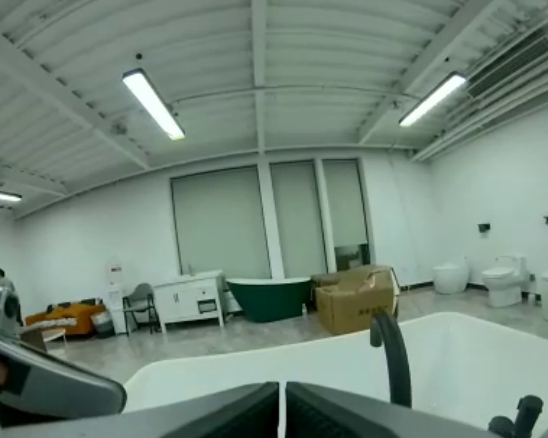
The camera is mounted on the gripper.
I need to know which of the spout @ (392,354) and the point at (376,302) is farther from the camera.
The point at (376,302).
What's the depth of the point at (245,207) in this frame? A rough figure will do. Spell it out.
Thirteen feet.
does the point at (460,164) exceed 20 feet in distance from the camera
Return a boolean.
False
